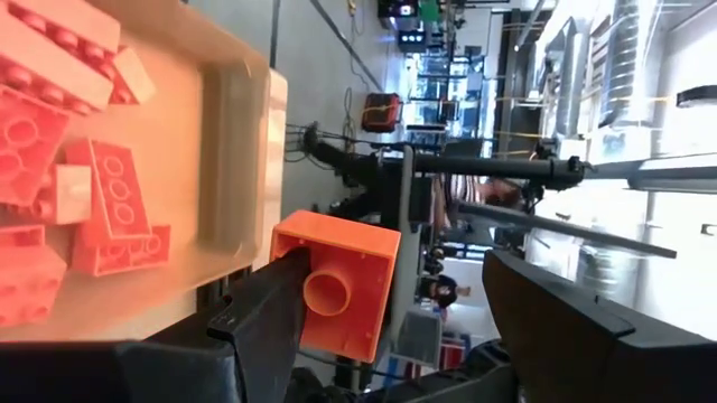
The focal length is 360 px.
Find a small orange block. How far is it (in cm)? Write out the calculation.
Location: (34, 266)
Endpoints: (33, 246), (33, 321)
Size in pixels = 321 − 246 = 75 px
Actual size ≈ 3.6 cm
Depth = focal length × actual size ÷ size in pixels = 360 × 3.6 ÷ 75 = 17.3 cm
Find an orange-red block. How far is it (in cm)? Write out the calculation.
Location: (34, 122)
Endpoints: (34, 100), (34, 199)
Size in pixels = 199 − 100 = 99 px
Actual size ≈ 4.6 cm
Depth = focal length × actual size ÷ size in pixels = 360 × 4.6 ÷ 99 = 16.7 cm
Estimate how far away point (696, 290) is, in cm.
254.8
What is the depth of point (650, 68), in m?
3.014
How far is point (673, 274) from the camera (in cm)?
274.7
